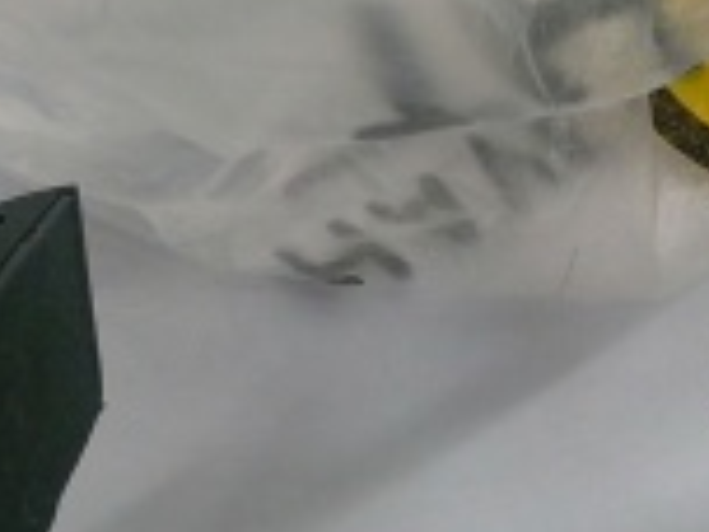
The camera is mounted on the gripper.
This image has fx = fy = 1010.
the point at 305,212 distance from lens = 0.14 metres
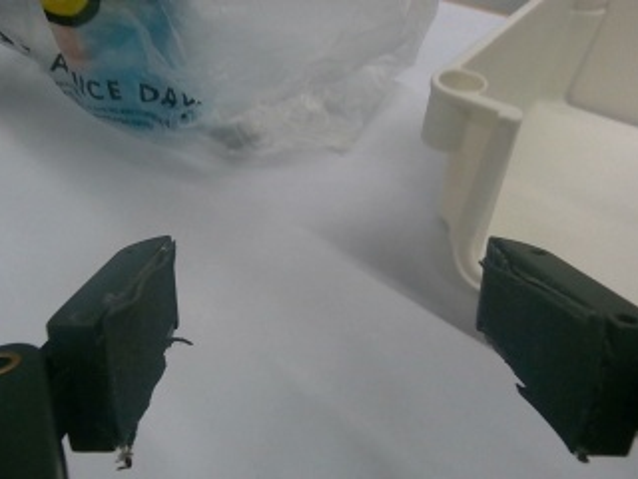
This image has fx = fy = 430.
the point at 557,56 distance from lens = 0.28 metres
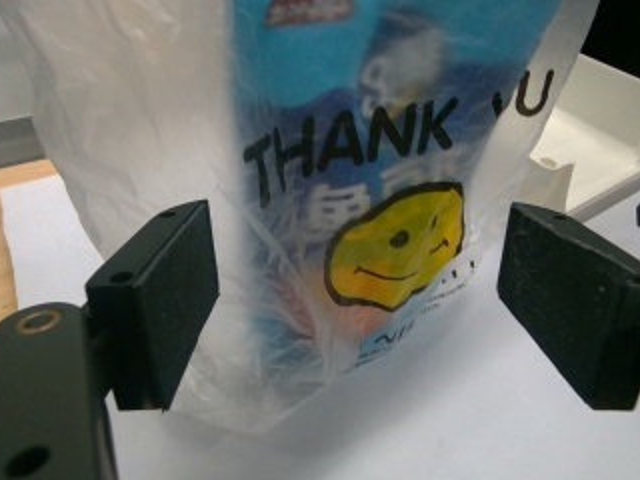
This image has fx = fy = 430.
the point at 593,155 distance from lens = 0.56 metres
